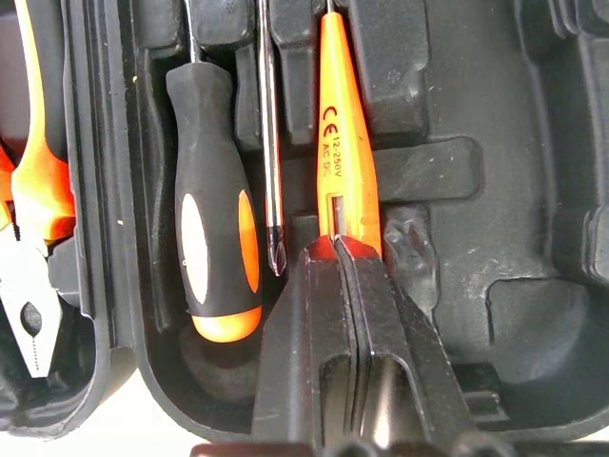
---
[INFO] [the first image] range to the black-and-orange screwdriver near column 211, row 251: 10.7 cm
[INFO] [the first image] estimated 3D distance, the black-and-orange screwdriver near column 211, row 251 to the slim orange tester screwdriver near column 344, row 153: 4.6 cm
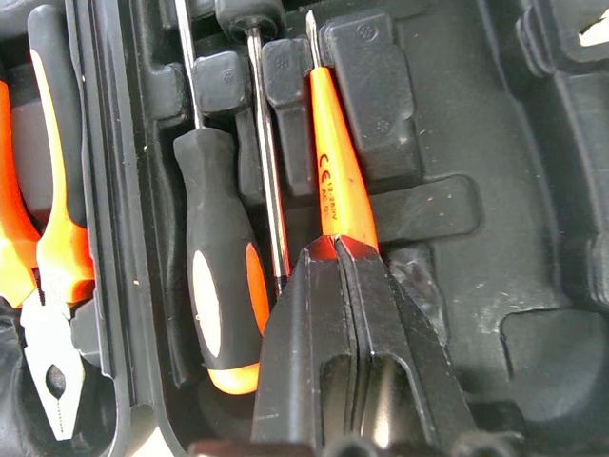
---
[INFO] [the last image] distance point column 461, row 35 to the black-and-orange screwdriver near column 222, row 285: 11.3 cm
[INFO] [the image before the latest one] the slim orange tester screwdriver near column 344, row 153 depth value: 10.2 cm
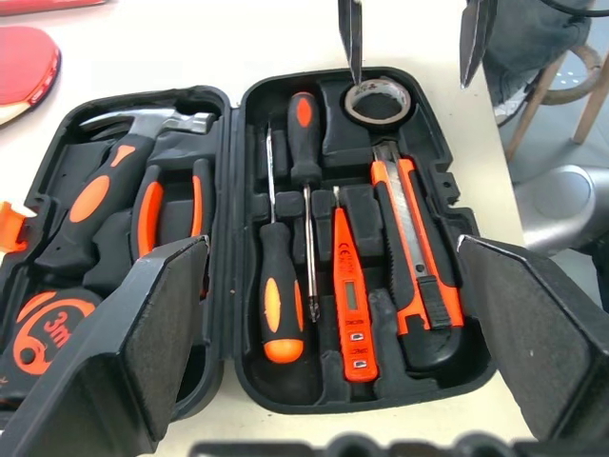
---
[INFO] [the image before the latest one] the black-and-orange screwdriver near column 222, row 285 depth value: 10.5 cm
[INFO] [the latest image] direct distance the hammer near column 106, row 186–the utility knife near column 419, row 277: 20.4 cm
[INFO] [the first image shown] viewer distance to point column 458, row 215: 11.6 cm
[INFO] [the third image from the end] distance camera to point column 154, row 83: 11.4 cm
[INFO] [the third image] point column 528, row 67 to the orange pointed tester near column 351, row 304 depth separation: 63.9 cm
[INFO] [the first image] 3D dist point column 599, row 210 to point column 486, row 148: 3.5 cm
